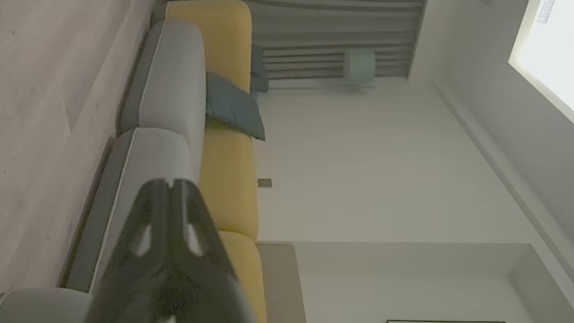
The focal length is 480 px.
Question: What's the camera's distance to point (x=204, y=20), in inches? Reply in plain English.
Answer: Point (x=204, y=20) sits 125.8 inches from the camera.

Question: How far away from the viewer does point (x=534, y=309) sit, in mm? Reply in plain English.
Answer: The estimated depth of point (x=534, y=309) from the camera is 3257 millimeters.

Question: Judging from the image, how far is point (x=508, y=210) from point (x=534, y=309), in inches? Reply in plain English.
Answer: The distance of point (x=508, y=210) from point (x=534, y=309) is about 25.5 inches.

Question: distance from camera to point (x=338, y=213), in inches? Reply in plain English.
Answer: The camera sees point (x=338, y=213) at a depth of 127.9 inches.

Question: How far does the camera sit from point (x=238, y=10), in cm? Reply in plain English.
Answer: Seen from the camera, point (x=238, y=10) lies at a depth of 324.5 centimeters.

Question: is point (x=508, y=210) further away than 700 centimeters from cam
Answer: No.

